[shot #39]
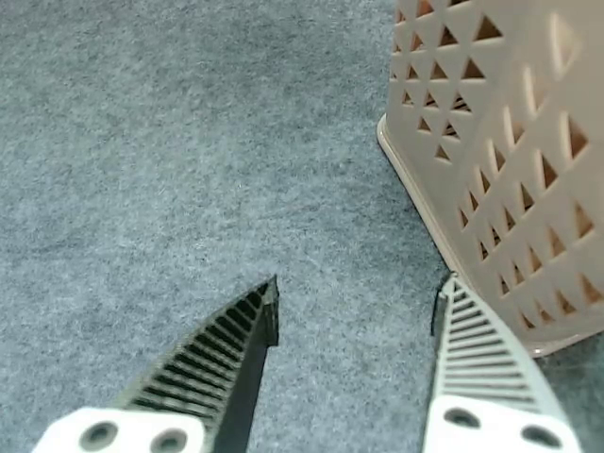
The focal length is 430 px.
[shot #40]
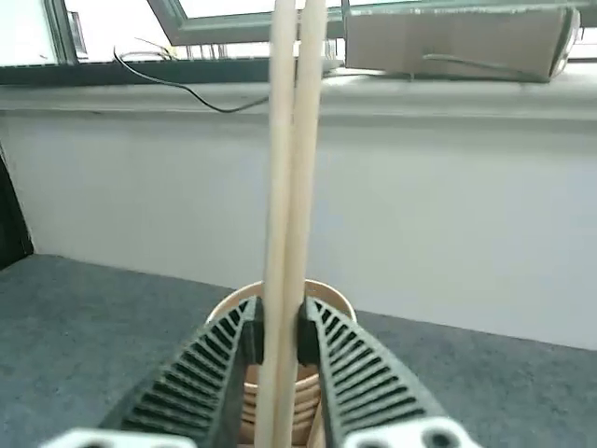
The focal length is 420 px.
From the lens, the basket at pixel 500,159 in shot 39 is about 0.131 m away.
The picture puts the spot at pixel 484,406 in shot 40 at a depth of 0.370 m.
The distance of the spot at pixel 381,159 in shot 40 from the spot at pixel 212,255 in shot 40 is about 0.271 m.
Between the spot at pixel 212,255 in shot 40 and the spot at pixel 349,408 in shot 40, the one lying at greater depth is the spot at pixel 212,255 in shot 40.
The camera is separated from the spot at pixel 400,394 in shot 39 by 0.183 m.
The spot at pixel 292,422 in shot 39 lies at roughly 0.183 m from the camera.
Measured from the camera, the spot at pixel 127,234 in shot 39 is 0.229 m away.
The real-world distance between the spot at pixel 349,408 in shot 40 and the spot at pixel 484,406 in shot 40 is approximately 0.345 m.
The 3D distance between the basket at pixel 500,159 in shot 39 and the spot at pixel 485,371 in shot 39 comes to 0.072 m.
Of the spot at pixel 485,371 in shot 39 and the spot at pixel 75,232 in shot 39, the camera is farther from the spot at pixel 75,232 in shot 39.
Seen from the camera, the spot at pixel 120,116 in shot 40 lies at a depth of 0.536 m.
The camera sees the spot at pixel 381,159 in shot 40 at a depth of 0.422 m.
